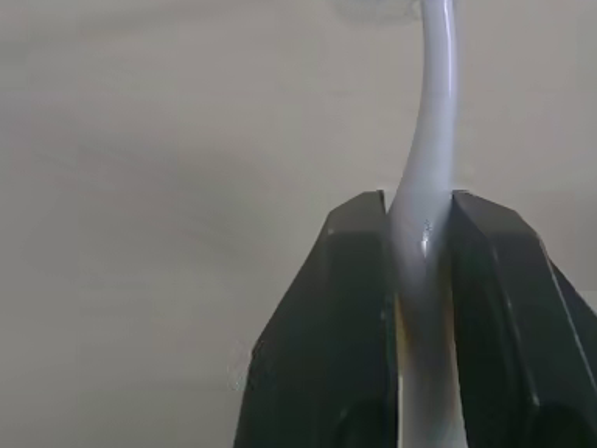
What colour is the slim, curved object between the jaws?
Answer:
It is white with a slight purple tint.
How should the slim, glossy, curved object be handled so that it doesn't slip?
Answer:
Hold it firmly but gently.
Estimate how far from the lens the point at [569, 293] is. Answer in meters. Format: JSON
Answer:
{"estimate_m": 0.065}
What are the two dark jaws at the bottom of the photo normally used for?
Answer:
They are used to grip and hold things.
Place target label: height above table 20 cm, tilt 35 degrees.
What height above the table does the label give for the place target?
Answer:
The label gives a height of 20 cm above the table.
